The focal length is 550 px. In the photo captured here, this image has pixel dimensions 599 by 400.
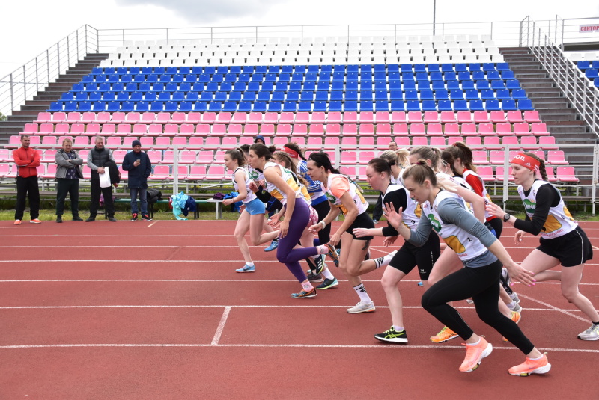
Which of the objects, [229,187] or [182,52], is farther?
[182,52]

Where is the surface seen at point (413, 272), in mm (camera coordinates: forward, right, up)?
(7680, 1609, -1023)

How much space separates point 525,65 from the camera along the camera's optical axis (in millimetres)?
23031

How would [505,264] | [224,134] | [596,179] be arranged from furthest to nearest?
[224,134]
[596,179]
[505,264]

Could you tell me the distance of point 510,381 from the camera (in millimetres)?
3941

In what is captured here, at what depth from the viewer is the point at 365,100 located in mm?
20562

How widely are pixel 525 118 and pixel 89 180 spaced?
14.1m

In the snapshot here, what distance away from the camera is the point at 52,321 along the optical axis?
5461mm

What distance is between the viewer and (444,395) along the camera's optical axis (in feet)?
12.3

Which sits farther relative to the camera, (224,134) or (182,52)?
(182,52)

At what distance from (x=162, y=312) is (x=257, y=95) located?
55.0ft

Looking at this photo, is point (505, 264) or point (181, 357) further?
point (181, 357)

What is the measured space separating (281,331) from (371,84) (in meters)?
18.0

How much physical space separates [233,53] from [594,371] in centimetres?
2354

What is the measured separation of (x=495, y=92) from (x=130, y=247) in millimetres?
15924

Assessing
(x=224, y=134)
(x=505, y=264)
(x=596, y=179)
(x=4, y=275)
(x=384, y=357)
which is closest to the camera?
(x=505, y=264)

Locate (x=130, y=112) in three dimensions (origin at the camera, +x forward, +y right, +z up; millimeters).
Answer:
(20188, -6254, 3245)

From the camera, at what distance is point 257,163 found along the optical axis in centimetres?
657

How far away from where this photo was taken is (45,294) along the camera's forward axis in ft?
21.2

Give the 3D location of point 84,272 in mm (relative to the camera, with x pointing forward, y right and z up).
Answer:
(7676, -3021, -1023)

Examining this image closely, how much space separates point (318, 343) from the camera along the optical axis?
4777mm

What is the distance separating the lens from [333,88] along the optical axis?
71.9 feet

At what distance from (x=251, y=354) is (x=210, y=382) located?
0.62 meters
